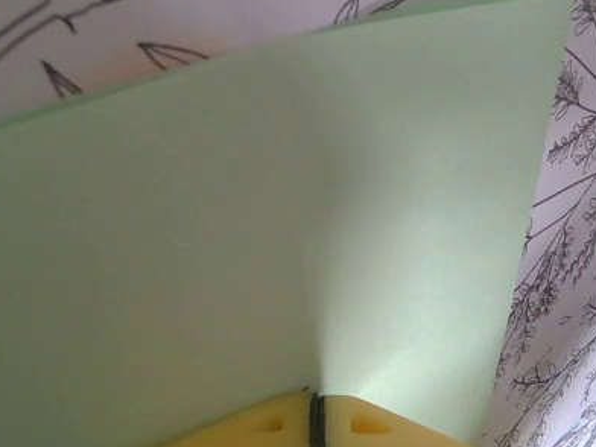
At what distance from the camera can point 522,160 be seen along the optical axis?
10.3 centimetres

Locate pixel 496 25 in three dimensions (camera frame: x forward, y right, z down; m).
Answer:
(0.084, 0.029, -0.029)

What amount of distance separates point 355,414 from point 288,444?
1.2cm

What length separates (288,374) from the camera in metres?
0.087

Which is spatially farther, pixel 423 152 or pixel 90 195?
pixel 423 152

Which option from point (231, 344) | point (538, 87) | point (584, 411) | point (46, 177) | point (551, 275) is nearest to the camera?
point (46, 177)

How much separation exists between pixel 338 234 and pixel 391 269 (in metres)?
0.015

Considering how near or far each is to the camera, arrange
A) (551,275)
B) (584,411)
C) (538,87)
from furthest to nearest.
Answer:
(584,411), (551,275), (538,87)

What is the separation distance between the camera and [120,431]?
72 mm

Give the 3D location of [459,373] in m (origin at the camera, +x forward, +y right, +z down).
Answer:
(0.121, 0.033, 0.031)

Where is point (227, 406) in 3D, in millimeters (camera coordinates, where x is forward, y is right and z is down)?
(82, -10, 25)

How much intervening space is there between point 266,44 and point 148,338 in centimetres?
3.5

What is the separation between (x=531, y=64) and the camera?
0.093 meters

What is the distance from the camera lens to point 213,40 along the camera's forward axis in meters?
0.060

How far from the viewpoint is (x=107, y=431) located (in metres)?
0.070

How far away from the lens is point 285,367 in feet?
0.280

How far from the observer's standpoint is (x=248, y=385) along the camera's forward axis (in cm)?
8.3

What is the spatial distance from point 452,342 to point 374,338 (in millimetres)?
25

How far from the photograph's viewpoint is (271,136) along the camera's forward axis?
67mm

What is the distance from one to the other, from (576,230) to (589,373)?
2.79 inches

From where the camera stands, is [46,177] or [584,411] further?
[584,411]

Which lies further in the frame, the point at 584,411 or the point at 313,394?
the point at 584,411
